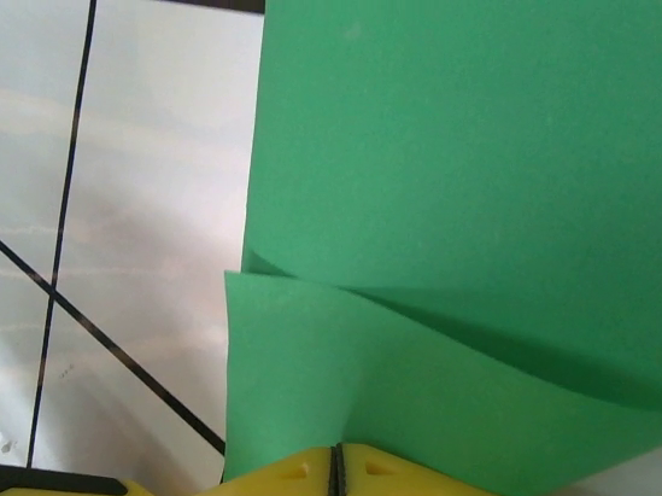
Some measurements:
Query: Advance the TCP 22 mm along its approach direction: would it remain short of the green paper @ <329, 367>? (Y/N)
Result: N.
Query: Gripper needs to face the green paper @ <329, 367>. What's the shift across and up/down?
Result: Left by 2 mm, up by 18 mm.
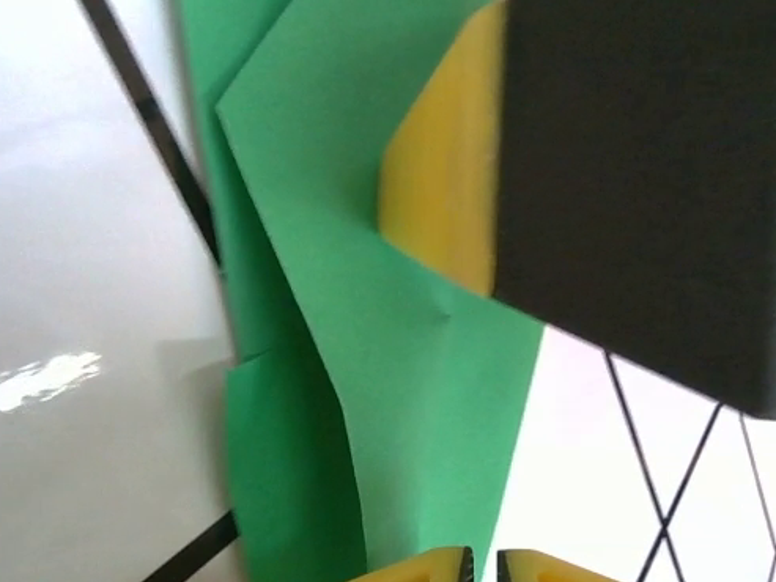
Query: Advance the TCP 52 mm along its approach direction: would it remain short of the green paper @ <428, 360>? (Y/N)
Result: N.
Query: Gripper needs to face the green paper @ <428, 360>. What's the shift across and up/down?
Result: Left by 11 mm, up by 17 mm.
